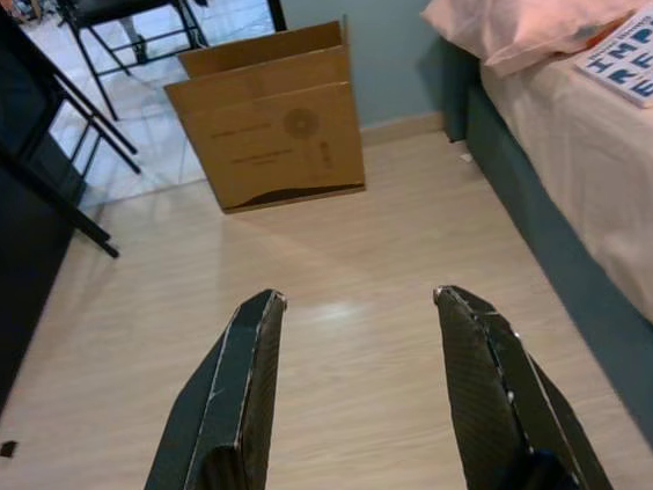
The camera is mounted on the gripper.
[request] Which sits in front relative to the camera, the point at (265, 308) or the point at (615, 214)? Reply in plain English.
[reply] The point at (265, 308) is nearer.
[request] Could you check if the point at (228, 382) is closer to the camera than 5.1 cm? Yes or no?
[reply] No
[request] Could you work out the distance between the point at (265, 308) and the point at (228, 382)? Reply in plain English.
[reply] 2.0 cm
[request] Please tell me the depth of the point at (464, 444) as seen from the camera. Reply in plain English.
[reply] I'd estimate 9.0 cm.
[request] please estimate depth for the point at (182, 465)
Reply in plain English.
[reply] 6.4 cm or so.
[request] Distance between the point at (615, 214) and the point at (535, 50) please
Reply in plain English.
[reply] 33.5 cm
[request] Does the gap between the lens and the point at (620, 278) exceed 40 cm? Yes or no?
[reply] Yes
